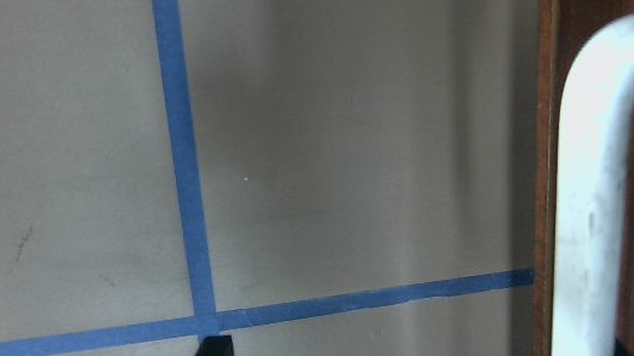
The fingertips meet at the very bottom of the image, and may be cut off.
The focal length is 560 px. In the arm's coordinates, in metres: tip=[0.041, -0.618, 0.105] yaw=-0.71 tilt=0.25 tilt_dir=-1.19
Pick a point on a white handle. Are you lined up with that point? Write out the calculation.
White handle: pixel (609, 74)
Going straight down, the gripper lands at: (332, 214)
Error right in the image: about 0.041 m
Error up in the image: about 0.078 m
Image right, in the arm's axes = (cos(yaw), sin(yaw)) = (cos(-0.71), sin(-0.71)) = (0.758, -0.652)
Image up, in the arm's axes = (-sin(yaw), cos(yaw)) = (0.652, 0.758)
Move = error right * image right + error up * image up = 0.041 * (0.758, -0.652) + 0.078 * (0.652, 0.758) = (0.082, 0.032) m
Target = tip + move = (0.041, -0.618) + (0.082, 0.032) = (0.123, -0.586) m
Distance to move = sqrt(0.082^2 + 0.032^2) = 0.088 m
Lined up (within 0.02 m)? 0.088 >= 0.02, so no
